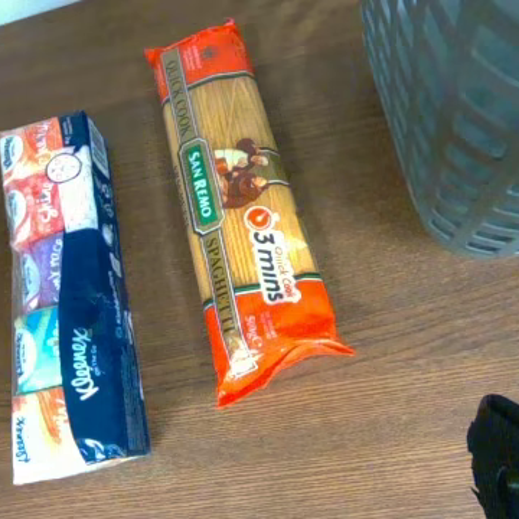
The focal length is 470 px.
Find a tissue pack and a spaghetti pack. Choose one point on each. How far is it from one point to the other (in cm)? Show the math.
Tissue pack: pixel (69, 289), depth ≈ 31.5 cm
Spaghetti pack: pixel (242, 202), depth ≈ 33.4 cm
Offset in the image plane ≈ 13.1 cm
Depth offset = 33.4 - 31.5 = 1.9 cm
Distance = √(offset in the image plane² + depth offset²) = √(13.1² + 1.9²) = 13.2 cm
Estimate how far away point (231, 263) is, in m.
0.320
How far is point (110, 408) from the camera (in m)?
0.288
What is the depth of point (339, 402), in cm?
31.2
